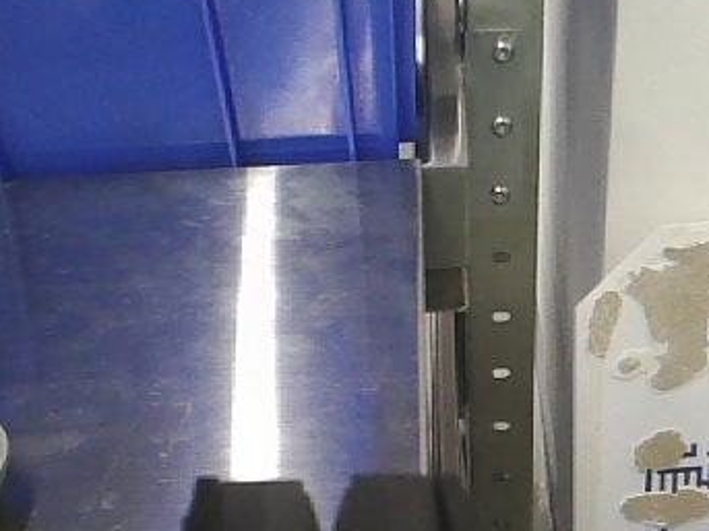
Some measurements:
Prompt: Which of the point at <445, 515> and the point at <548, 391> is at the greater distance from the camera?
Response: point at <548, 391>

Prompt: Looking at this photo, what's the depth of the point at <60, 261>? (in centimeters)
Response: 46.6

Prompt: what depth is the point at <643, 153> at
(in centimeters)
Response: 73.2

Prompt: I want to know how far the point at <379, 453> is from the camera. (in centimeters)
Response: 33.0

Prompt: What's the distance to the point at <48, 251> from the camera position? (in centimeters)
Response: 47.5

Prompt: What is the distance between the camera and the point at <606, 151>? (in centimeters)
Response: 73.7

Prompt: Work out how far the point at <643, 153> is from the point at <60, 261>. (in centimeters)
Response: 43.7

